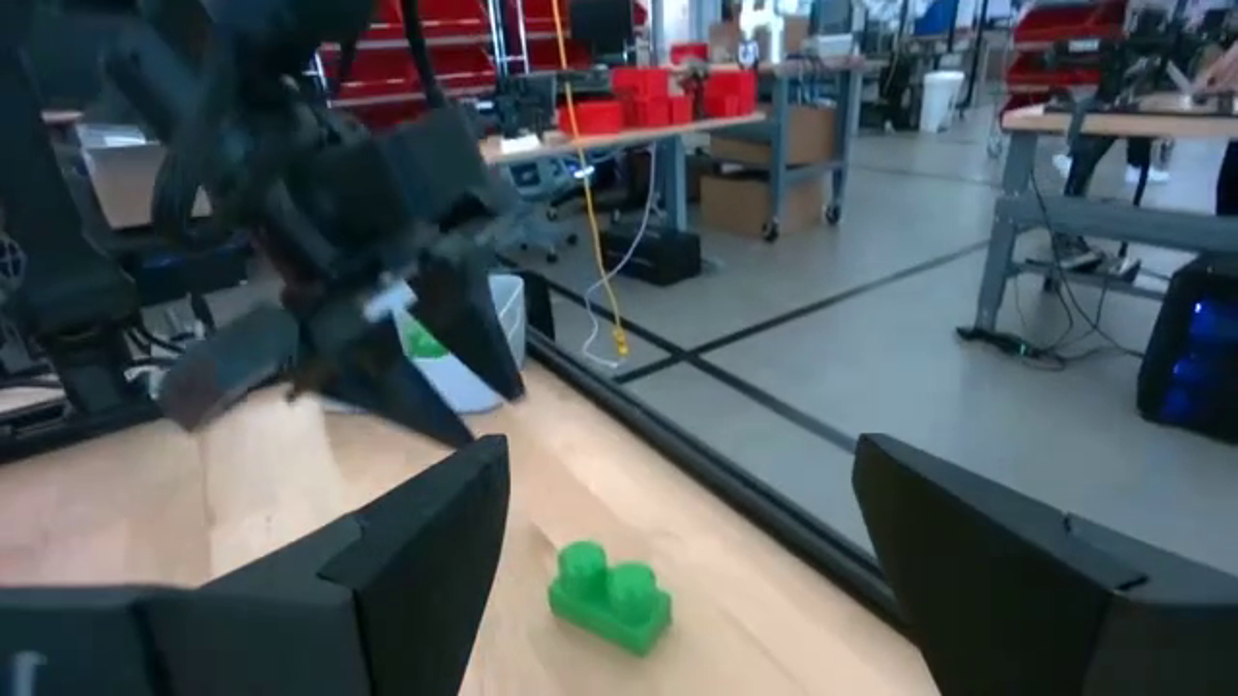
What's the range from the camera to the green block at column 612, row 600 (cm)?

32.2 centimeters

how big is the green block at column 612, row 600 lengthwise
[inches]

2.5 inches

